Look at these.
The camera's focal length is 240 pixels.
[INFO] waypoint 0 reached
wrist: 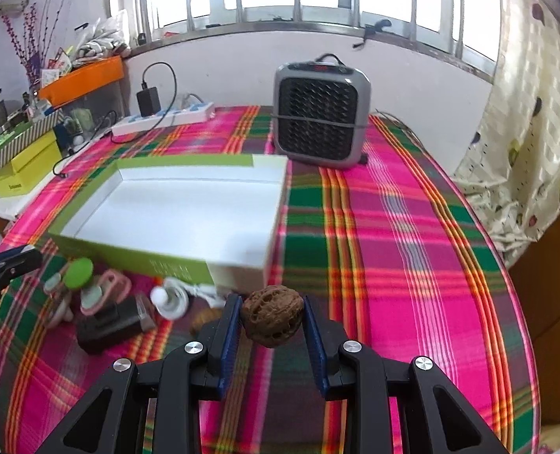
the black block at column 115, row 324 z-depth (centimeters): 12.7
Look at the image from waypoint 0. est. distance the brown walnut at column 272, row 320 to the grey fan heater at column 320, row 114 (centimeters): 23.5
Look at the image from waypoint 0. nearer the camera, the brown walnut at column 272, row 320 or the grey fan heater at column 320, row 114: brown walnut
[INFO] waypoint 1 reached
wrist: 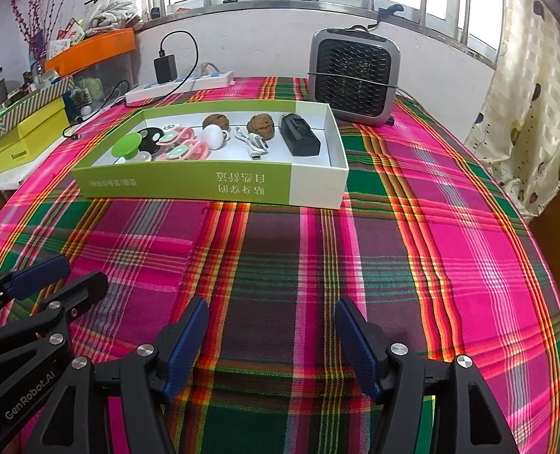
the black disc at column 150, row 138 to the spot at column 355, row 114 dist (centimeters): 24.9
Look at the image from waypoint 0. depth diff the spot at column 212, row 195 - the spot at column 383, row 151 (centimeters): -10.1
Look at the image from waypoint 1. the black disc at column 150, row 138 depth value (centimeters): 21.6
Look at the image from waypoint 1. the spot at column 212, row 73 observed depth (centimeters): 45.1
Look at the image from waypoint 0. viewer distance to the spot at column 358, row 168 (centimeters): 30.4
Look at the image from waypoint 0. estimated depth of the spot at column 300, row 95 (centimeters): 24.7
